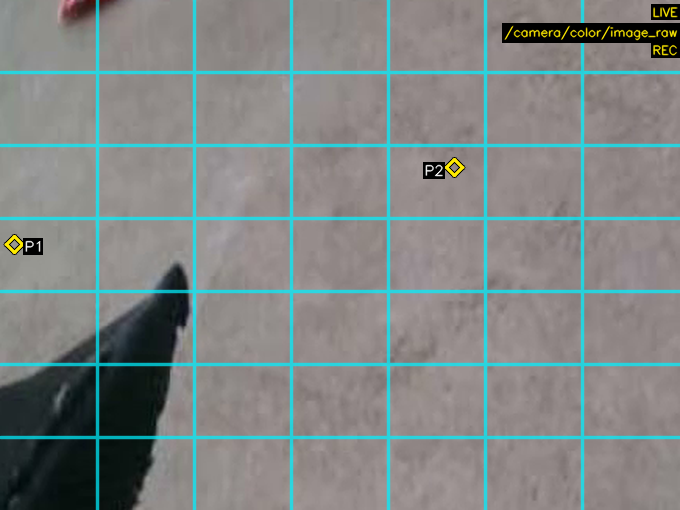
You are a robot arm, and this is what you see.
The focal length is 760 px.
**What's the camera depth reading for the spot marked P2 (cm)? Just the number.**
61.3

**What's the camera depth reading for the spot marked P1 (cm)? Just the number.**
82.0

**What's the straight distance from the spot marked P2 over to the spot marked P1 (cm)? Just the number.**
47.2

